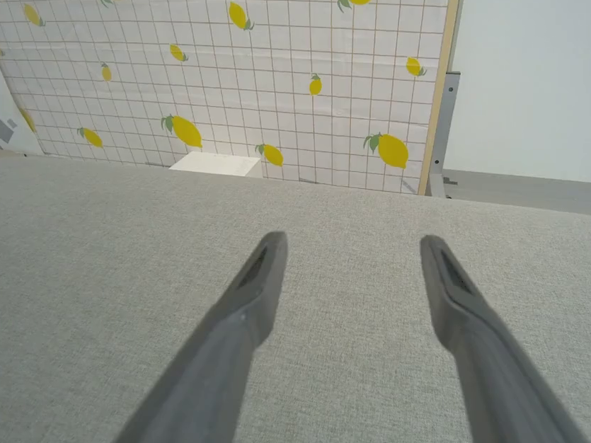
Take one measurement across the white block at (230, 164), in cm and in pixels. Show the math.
Actual span: about 23.1 cm
Endpoints: (179, 160), (261, 167)
Span in the image = sqrt((261 - 179)^2 + (167 - 160)^2) = 82 px
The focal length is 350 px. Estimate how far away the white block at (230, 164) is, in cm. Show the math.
Depth = focal length * actual span / span in the image = 350 * 23.1 / 82 = 98.6 cm
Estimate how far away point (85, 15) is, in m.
0.850
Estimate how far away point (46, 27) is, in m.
0.883
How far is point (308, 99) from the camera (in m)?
0.868
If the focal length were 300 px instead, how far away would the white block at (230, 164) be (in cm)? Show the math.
Depth = focal length * actual span / span in the image = 300 * 23.1 / 82 = 84.5 cm
